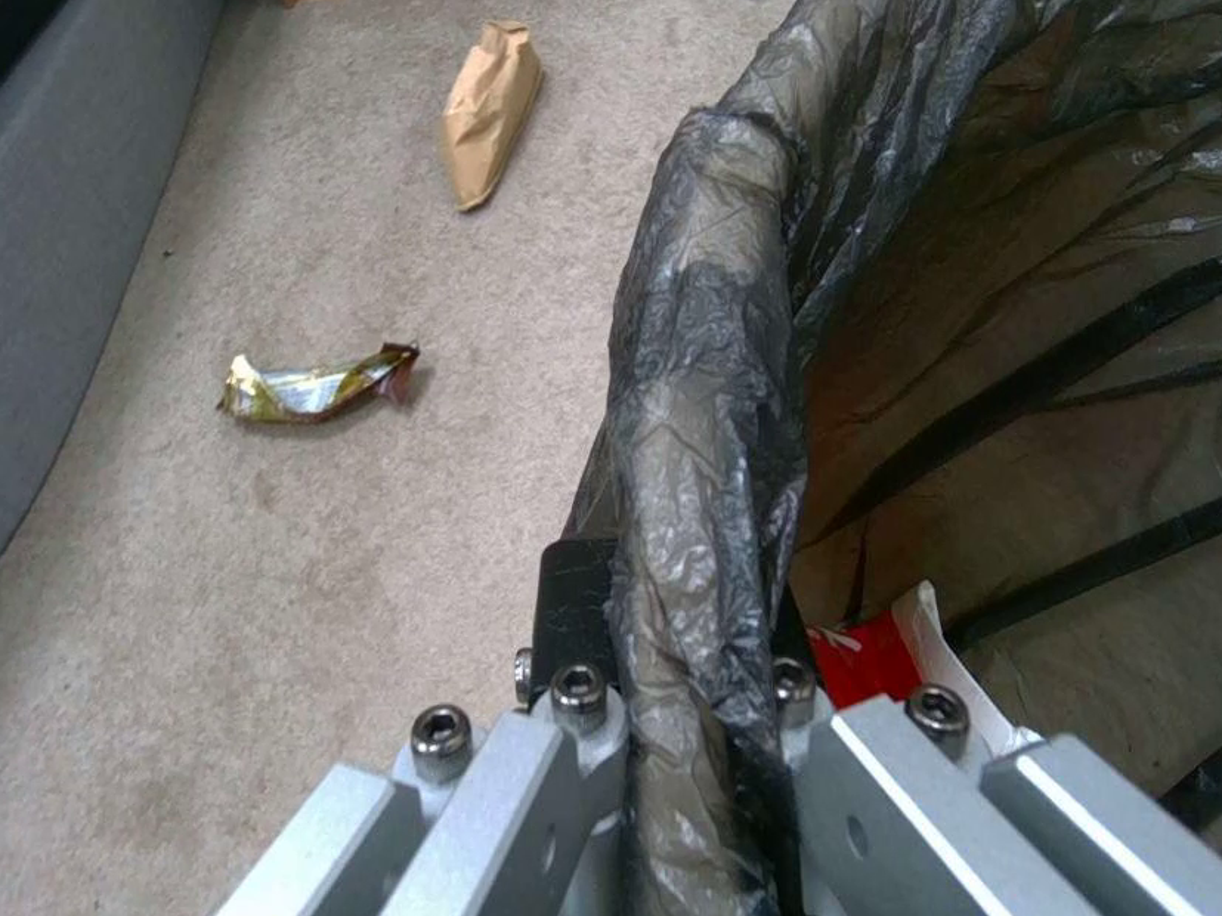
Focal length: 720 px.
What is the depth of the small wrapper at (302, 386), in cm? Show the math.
Actual size ≈ 16.4 cm
Opposite edges: (224, 392), (408, 378)
Size in the image = √((408 − 224)² + (392 − 378)²) = 185 px
Depth = focal length × actual size / size in the image = 720 × 16.4 / 185 = 63.8 cm
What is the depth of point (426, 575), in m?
0.565
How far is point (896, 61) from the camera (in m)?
0.158
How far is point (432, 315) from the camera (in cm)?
69.9
